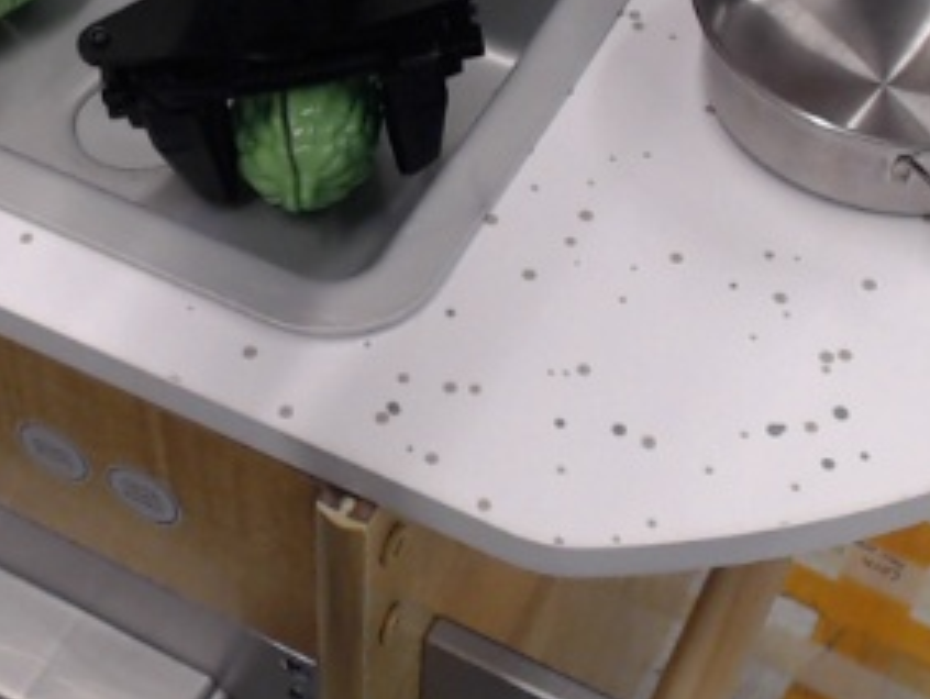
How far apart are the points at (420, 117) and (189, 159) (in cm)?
6.3
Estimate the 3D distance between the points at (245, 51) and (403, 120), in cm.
5.1
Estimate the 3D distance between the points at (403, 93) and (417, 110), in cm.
0.8
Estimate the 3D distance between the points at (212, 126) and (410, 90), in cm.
6.1
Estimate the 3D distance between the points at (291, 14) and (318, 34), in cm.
1.1
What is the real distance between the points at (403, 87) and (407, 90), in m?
0.002
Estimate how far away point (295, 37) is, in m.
0.501
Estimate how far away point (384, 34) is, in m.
0.522
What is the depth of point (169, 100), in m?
0.516
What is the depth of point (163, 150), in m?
0.529
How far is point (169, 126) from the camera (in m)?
0.521
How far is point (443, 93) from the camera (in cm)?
52.0
